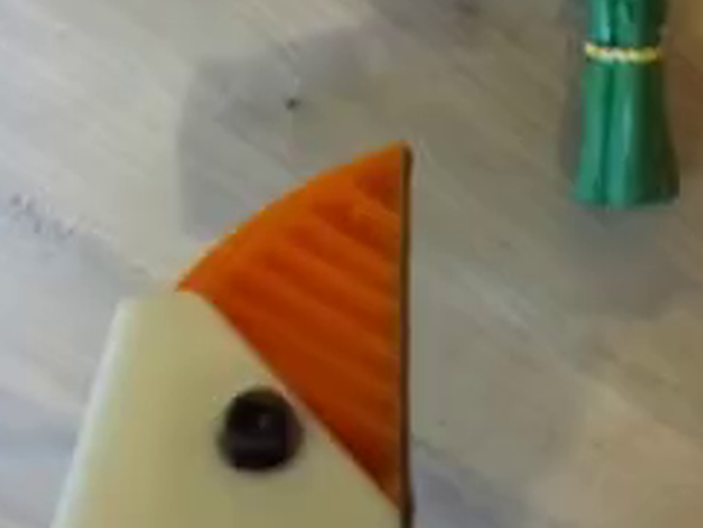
(1) The spot at pixel <497, 71> — depth?
Solution: 301 mm
(2) depth from camera for the vegetable at <616, 18>
Solution: 276 mm
(3) What's the camera's distance to the spot at pixel <231, 132>?
Solution: 302 mm
(4) What depth does the camera see the spot at pixel <450, 482> at?
Solution: 330 mm
(5) Judging from the image, how far is the vegetable at <616, 18> from the spot at pixel <65, 21>?
Solution: 150 mm
(6) Say the depth of the spot at pixel <65, 21>.
Solution: 293 mm
(7) Given 100 mm, is the spot at pixel <523, 45> nearer the camera than that?
Solution: no
(8) Depth of the spot at pixel <129, 217> from the viewer?
Solution: 306 mm
